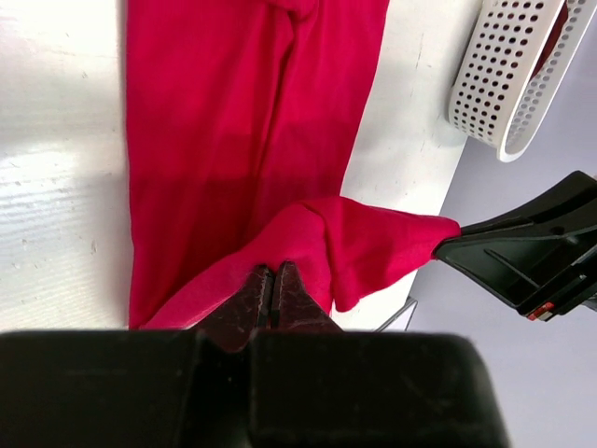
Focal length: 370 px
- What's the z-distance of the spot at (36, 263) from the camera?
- About 17.8 centimetres.
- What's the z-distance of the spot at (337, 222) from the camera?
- About 22.6 centimetres.
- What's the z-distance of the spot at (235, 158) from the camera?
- About 23.7 centimetres.
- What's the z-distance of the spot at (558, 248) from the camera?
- About 25.9 centimetres.
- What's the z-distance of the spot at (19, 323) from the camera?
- About 18.4 centimetres.
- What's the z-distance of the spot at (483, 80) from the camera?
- About 43.9 centimetres.
